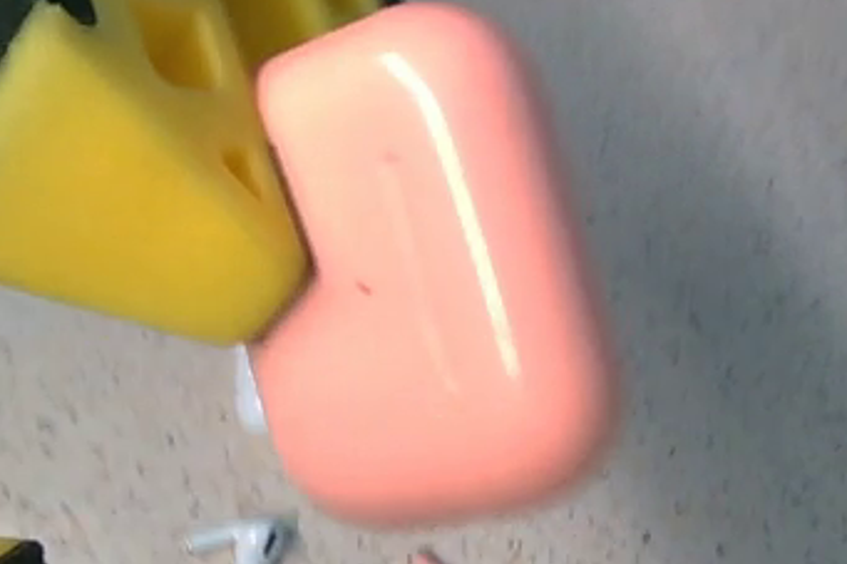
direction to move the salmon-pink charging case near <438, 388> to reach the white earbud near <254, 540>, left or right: left
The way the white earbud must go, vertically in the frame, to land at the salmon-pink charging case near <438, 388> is up.
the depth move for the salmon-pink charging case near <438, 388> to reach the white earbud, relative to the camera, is farther
